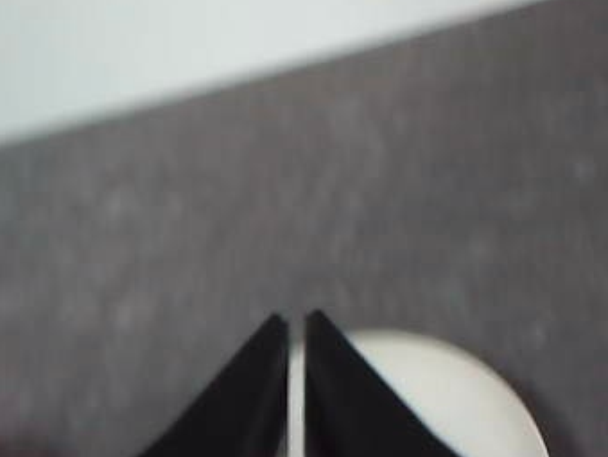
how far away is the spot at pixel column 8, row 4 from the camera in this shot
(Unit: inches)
32.2 inches
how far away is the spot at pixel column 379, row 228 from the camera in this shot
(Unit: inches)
21.9 inches
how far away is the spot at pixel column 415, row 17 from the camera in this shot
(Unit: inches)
30.0 inches
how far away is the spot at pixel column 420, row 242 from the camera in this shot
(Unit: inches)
20.7 inches
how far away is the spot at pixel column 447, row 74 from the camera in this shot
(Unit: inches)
27.1 inches
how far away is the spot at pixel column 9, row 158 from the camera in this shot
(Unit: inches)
37.6 inches
